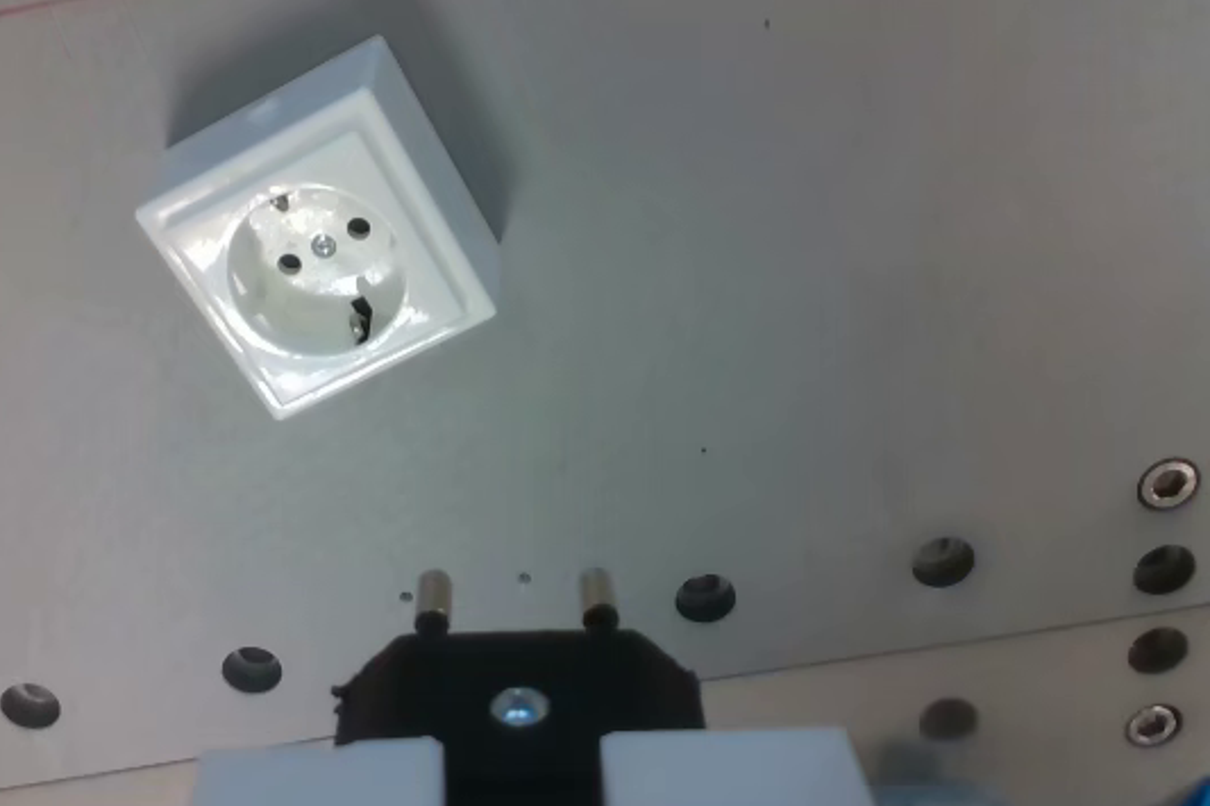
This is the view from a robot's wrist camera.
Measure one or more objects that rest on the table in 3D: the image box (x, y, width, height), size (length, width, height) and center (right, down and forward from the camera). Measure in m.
1. white power socket: [136, 36, 363, 382], [0.063, 0.061, 0.052], [-0.065, -0.045, 0.324] m

